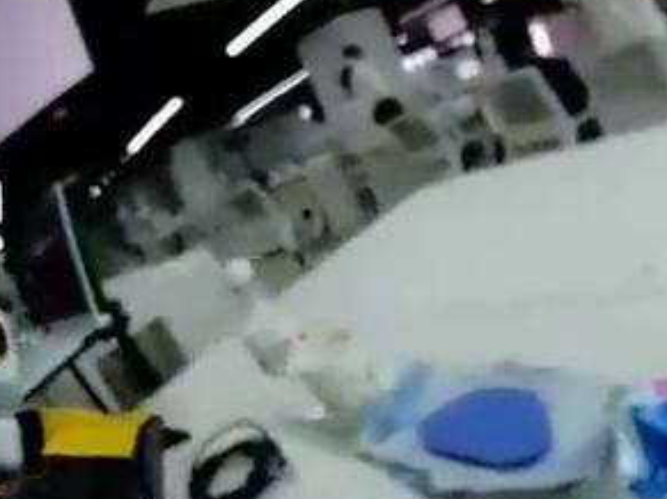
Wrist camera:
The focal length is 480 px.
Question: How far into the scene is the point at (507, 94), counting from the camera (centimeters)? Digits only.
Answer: 229

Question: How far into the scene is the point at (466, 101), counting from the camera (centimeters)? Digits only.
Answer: 350

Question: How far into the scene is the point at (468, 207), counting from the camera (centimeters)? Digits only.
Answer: 93

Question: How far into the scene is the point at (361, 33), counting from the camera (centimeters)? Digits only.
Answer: 505

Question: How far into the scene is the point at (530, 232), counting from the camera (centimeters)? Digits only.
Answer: 66

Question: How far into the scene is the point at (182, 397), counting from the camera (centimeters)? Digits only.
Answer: 72

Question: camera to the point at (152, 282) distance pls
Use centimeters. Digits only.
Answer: 218

